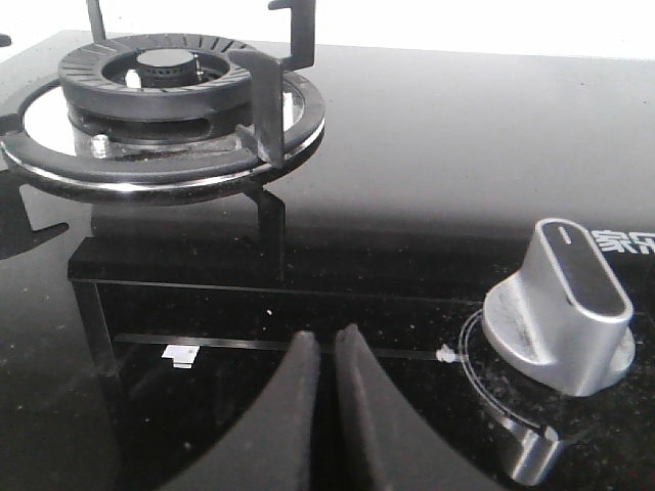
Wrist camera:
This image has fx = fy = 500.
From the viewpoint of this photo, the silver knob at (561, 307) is 5.4 inches away.
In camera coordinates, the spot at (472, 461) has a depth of 5.4 inches.
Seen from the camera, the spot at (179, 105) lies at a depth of 10.6 inches.
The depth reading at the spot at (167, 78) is 11.7 inches.
